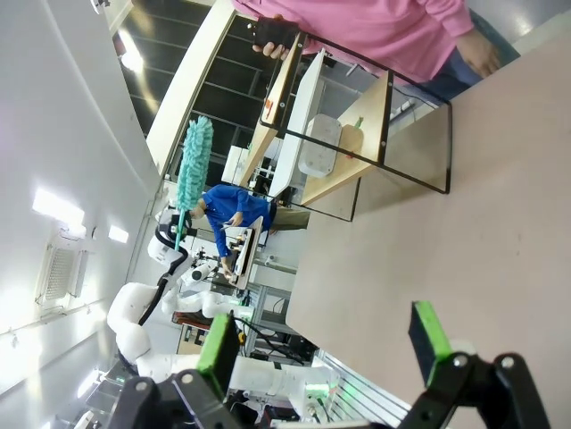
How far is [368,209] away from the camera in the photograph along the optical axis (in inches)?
32.89

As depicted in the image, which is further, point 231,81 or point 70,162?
point 231,81

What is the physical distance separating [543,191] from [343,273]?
1.959 feet

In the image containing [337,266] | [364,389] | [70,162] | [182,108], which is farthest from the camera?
[182,108]

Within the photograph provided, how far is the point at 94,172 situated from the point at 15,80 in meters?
1.76

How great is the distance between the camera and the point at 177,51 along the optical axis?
5347 millimetres

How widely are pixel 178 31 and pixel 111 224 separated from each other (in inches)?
156.99

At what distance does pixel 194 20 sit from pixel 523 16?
6.10 meters

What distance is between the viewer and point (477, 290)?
1.352 feet

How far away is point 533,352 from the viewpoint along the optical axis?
283 millimetres

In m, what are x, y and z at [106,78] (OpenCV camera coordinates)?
(-1.521, -1.281, 2.377)

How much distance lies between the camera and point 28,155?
1.77m

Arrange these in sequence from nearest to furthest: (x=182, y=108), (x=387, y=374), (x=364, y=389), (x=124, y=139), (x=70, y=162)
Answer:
1. (x=387, y=374)
2. (x=364, y=389)
3. (x=70, y=162)
4. (x=124, y=139)
5. (x=182, y=108)

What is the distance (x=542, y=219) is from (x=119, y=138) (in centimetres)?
382.8

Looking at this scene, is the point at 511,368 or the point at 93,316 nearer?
the point at 511,368

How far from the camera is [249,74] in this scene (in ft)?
18.27

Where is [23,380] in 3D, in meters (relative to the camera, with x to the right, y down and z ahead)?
(-2.536, 1.536, 2.213)

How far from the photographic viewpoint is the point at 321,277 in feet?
3.31

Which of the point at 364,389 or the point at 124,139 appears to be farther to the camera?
the point at 124,139

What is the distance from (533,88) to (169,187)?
5.87 m

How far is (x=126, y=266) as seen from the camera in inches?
208.42

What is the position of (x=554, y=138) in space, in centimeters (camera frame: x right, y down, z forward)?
(37.5, -11.8, 31.9)

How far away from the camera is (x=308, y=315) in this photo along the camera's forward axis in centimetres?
102.3
